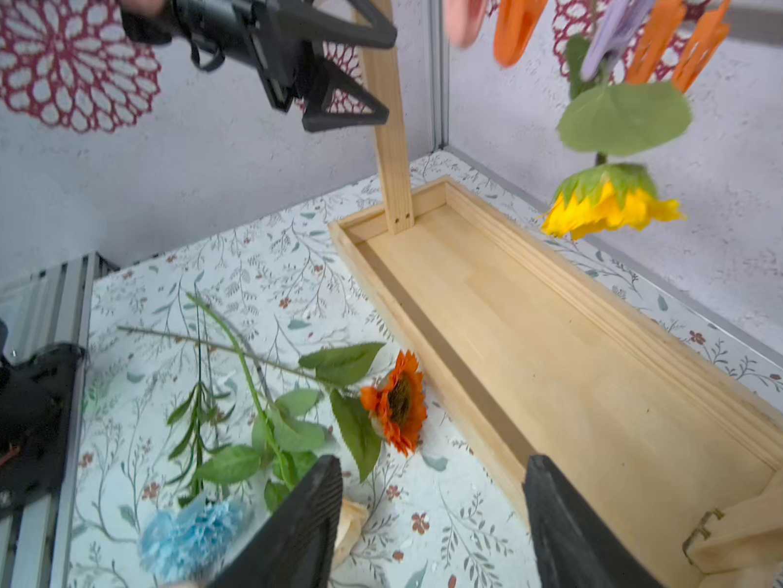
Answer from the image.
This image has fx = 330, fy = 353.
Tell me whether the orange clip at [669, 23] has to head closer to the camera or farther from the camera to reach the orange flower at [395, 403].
farther
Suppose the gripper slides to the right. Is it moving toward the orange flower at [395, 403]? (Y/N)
N
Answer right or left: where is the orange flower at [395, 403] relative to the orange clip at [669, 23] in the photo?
left
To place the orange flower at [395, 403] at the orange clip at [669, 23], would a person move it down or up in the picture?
up
